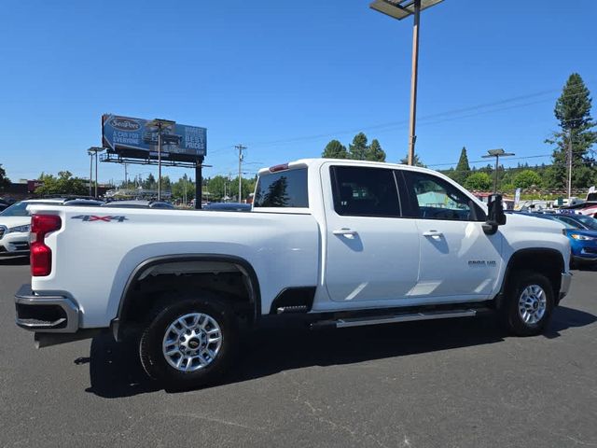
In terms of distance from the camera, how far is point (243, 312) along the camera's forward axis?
4398 mm

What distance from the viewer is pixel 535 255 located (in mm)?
5758

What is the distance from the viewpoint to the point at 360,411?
3598 millimetres

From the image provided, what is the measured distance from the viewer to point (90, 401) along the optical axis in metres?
3.70

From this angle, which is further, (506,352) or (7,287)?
(7,287)

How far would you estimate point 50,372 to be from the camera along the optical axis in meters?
4.31

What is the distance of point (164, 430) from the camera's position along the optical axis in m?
3.25

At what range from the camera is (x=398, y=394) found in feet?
12.9

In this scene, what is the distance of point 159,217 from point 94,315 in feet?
3.11

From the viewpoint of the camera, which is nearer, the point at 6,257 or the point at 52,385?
the point at 52,385

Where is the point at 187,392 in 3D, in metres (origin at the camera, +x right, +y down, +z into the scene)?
(-0.96, 1.47, 3.94)

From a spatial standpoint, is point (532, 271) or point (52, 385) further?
point (532, 271)

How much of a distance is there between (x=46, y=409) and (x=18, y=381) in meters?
0.77

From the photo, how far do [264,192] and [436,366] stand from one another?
2938 mm

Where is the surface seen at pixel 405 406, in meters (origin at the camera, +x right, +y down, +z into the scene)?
(0.87, 1.49, 3.70)

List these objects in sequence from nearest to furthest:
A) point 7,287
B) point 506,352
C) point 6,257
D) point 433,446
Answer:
point 433,446, point 506,352, point 7,287, point 6,257

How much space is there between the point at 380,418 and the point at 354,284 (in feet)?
4.65

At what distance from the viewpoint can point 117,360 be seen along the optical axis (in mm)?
4637

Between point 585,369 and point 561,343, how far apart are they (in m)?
0.91

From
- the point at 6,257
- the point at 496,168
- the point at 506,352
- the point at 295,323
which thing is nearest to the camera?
the point at 506,352

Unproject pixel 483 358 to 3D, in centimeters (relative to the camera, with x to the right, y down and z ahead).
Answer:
(202, 147, 492)

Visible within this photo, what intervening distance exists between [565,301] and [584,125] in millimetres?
71509

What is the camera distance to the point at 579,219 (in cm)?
1441
